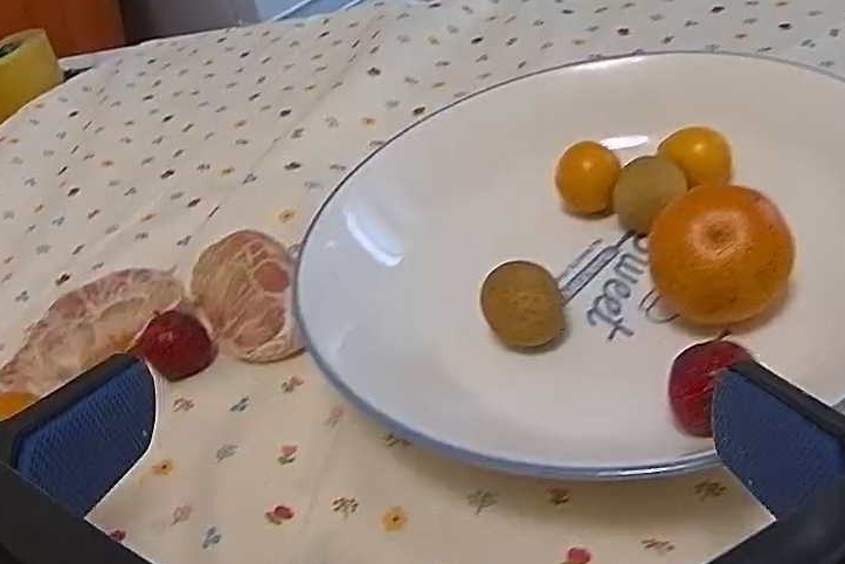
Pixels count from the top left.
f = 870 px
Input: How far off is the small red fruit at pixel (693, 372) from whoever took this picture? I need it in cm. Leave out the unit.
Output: 21.3
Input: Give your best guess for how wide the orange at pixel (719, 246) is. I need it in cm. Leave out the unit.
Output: 4.2
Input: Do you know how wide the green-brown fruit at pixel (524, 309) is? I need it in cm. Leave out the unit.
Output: 2.5
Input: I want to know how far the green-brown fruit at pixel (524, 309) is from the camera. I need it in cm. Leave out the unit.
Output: 25.9
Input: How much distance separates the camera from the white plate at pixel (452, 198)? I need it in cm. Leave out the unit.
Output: 32.7
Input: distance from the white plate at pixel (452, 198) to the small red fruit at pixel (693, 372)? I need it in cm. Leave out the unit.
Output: 13.5
